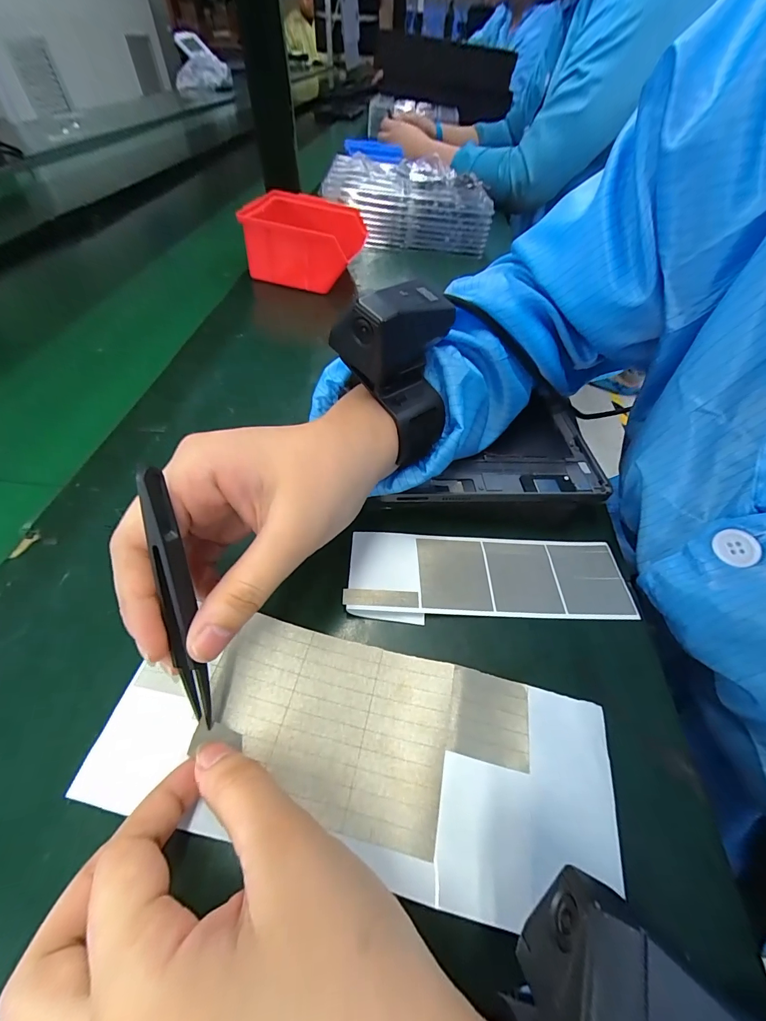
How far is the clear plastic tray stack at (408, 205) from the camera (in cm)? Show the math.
Opposite edges: (320, 194), (494, 214)
Actual size parallel to the image plane ~ 29.0 cm
Apparent size = sqrt((494 - 320)**2 + (214 - 194)**2) = 175 px
Focal length ~ 370 px
Depth = focal length * actual size / apparent size = 370 * 29.0 / 175 = 61.3 cm
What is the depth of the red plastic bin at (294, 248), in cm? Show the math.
Opposite edges: (243, 236), (366, 236)
Actual size parallel to the image plane ~ 15.9 cm
Apparent size = 366 - 243 = 123 px
Depth = focal length * actual size / apparent size = 370 * 15.9 / 123 = 47.8 cm
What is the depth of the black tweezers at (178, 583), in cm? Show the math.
Opposite edges: (154, 467), (207, 729)
Actual size parallel to the image plane ~ 10.2 cm
Apparent size = sqrt((207 - 154)**2 + (729 - 467)**2) = 267 px
Depth = focal length * actual size / apparent size = 370 * 10.2 / 267 = 14.1 cm
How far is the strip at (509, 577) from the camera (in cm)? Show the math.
Opposite edges: (348, 575), (629, 590)
Actual size parallel to the image plane ~ 18.3 cm
Apparent size = sqrt((629 - 348)**2 + (590 - 575)**2) = 281 px
Depth = focal length * actual size / apparent size = 370 * 18.3 / 281 = 24.1 cm
